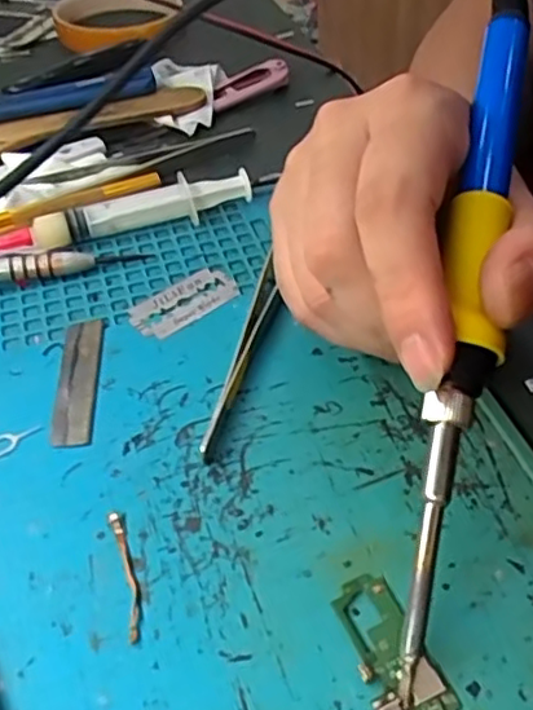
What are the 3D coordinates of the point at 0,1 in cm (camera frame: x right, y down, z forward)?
(-18.4, -24.4, 50.9)

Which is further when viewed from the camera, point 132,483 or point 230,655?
point 132,483

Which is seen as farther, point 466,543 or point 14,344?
point 14,344

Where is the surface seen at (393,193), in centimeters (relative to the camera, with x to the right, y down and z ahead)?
(3.1, -4.0, 18.1)

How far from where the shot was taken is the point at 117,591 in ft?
0.658

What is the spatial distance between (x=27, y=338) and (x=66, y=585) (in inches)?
4.00

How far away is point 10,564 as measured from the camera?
208mm

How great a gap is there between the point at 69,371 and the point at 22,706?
0.353 feet

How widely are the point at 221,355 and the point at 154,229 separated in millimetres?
81

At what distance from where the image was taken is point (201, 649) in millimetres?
189

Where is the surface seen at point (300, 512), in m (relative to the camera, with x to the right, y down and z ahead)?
(0.010, 0.045, 0.214)

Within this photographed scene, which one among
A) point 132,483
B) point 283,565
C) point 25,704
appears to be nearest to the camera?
point 25,704

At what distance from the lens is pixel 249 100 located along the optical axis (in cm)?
39.2

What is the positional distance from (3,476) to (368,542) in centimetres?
11.0

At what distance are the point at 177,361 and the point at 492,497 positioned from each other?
0.369 ft

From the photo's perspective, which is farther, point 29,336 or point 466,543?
point 29,336

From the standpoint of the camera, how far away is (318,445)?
0.231 m

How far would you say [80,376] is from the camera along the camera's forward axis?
0.835 ft

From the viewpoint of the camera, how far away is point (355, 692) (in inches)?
7.04

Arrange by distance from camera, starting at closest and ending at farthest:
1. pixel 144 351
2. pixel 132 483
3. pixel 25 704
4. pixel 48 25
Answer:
pixel 25 704 < pixel 132 483 < pixel 144 351 < pixel 48 25

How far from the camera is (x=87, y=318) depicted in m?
0.277

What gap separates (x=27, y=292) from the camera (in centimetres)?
28.8

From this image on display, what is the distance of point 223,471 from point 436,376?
0.076 m
